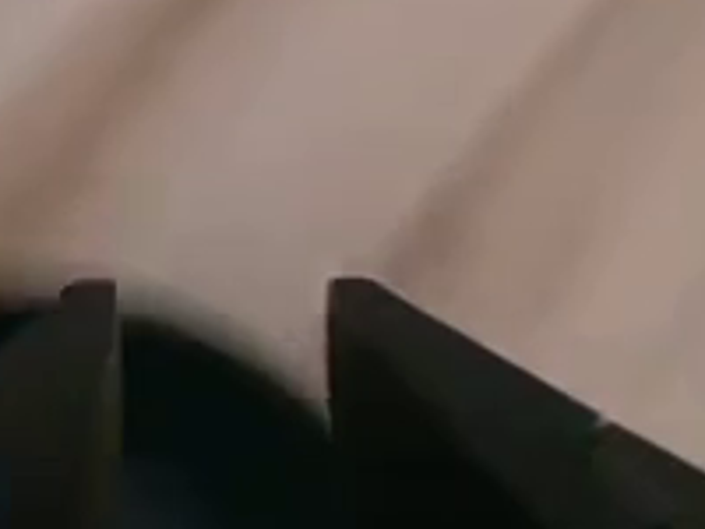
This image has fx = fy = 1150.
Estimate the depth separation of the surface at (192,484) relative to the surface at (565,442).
Approximately 0.192 metres.

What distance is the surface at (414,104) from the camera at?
The surface at (414,104) sits about 0.290 metres away.

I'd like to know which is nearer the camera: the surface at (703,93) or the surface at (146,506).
The surface at (146,506) sits closer.

